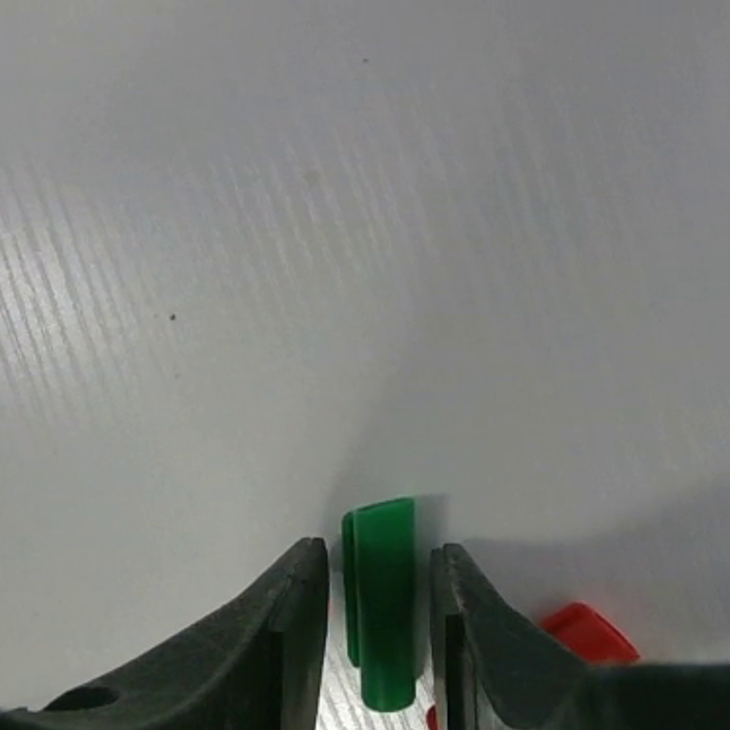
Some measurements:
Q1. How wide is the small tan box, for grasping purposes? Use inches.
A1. Not visible

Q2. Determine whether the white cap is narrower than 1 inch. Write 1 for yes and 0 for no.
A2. No white cap in view

